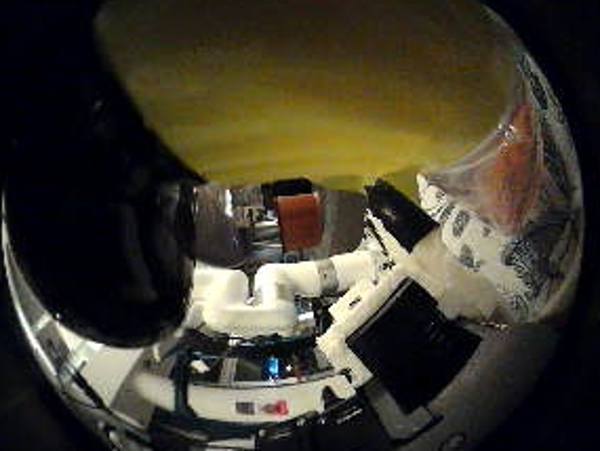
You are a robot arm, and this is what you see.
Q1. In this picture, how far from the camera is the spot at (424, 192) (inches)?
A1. 6.8 inches

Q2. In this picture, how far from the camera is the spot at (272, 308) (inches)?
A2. 11.4 inches

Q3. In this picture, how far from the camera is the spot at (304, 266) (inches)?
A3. 15.1 inches

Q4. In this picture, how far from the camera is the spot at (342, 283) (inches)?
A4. 14.8 inches

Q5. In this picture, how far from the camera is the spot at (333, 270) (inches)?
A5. 14.4 inches

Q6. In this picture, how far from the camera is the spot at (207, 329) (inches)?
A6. 12.8 inches

